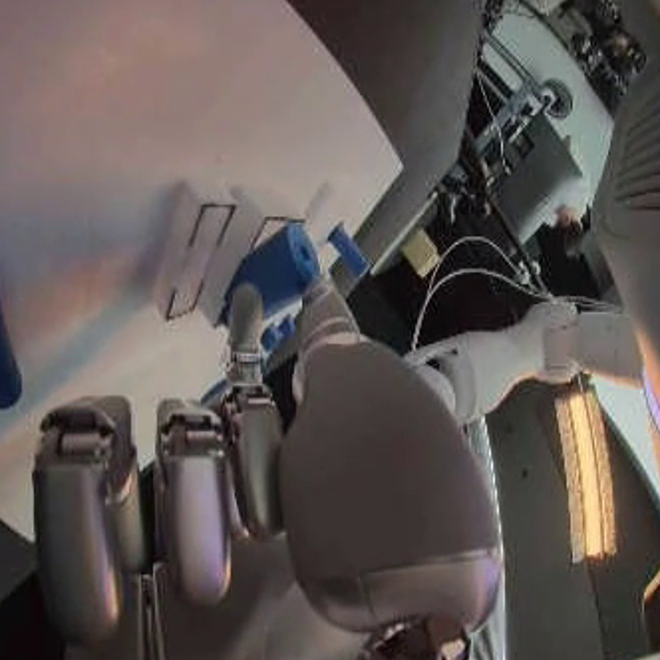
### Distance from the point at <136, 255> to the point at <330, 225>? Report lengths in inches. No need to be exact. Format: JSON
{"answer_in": 7}

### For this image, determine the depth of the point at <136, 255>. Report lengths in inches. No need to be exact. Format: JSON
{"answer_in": 4}

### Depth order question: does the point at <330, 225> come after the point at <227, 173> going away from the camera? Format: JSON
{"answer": true}

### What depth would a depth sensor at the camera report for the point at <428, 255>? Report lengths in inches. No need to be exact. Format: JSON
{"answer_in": 76}

